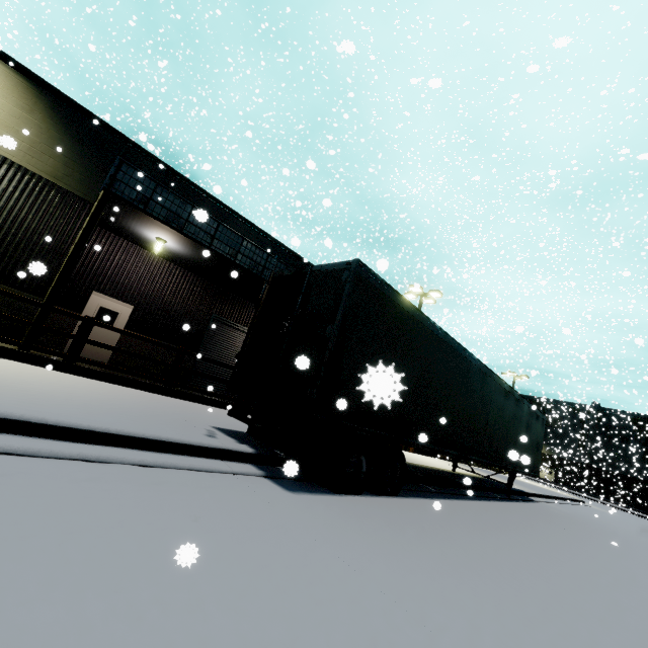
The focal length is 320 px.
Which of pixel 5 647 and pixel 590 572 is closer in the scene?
pixel 5 647

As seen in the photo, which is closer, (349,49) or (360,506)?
(349,49)

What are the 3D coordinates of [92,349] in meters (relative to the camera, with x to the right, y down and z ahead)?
(-9.05, 1.01, 12.67)

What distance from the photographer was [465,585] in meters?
3.38

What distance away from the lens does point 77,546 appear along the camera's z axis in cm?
213

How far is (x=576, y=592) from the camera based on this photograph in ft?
13.9

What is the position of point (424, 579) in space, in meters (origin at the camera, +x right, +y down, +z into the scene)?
(1.01, 2.56, 3.25)

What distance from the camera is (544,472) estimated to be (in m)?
60.4

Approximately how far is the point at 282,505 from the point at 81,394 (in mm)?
4400

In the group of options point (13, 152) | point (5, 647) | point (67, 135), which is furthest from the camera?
point (67, 135)

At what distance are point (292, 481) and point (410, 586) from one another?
275cm

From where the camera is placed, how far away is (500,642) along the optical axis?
8.30 feet

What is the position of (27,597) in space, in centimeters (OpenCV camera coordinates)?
(-150, 138, 164)

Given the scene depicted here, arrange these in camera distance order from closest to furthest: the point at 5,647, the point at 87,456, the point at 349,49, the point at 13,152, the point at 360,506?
the point at 5,647 < the point at 349,49 < the point at 87,456 < the point at 360,506 < the point at 13,152

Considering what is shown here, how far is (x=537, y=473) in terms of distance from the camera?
14.7 metres

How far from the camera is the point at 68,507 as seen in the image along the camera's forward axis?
8.44 feet

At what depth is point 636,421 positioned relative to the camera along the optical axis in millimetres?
56688

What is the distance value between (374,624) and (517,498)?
1430 centimetres

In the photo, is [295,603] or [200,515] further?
[200,515]

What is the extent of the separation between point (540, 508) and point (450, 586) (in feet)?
41.9

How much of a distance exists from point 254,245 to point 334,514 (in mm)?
12926

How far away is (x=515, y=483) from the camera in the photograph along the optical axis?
65.0ft

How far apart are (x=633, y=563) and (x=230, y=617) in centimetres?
1017
